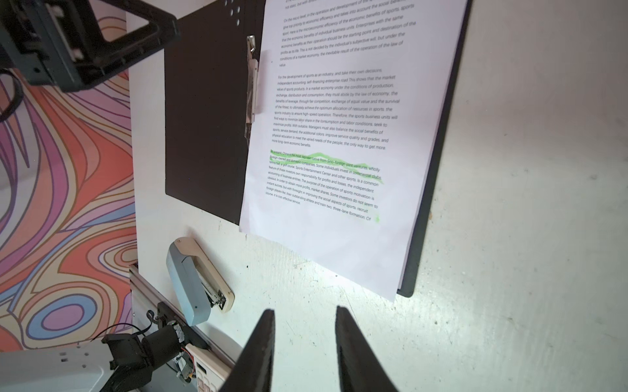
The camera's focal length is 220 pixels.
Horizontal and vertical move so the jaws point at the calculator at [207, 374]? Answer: Left by 0.160 metres; down by 0.345 metres
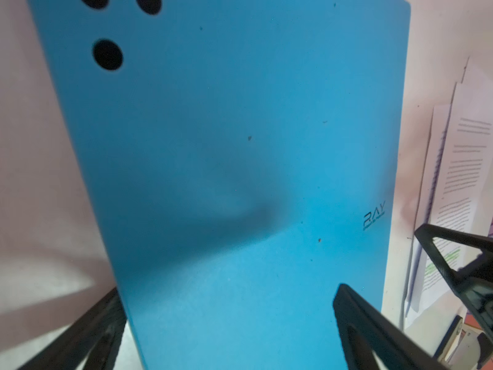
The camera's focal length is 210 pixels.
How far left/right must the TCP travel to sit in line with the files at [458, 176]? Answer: Right by 0.331 metres
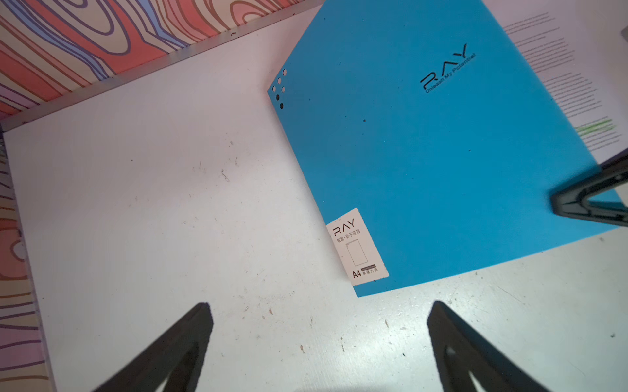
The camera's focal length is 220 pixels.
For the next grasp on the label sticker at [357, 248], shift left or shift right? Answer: Right
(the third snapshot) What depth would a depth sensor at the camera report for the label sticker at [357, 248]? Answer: Approx. 0.275 metres
